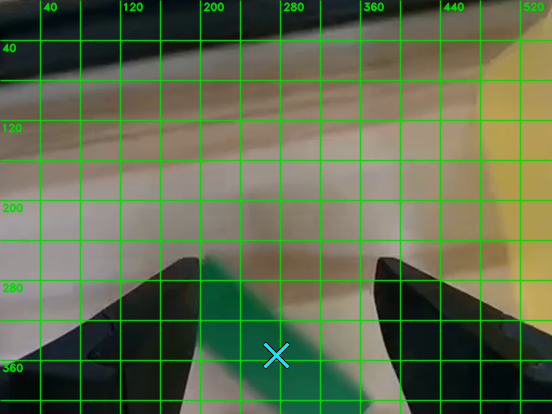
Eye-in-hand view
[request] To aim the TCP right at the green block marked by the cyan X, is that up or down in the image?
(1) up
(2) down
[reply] (2)
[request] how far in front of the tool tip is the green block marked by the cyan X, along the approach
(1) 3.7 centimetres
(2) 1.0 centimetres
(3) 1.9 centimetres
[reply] (1)
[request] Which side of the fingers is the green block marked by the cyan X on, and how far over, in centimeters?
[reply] 0.1 centimetres left.
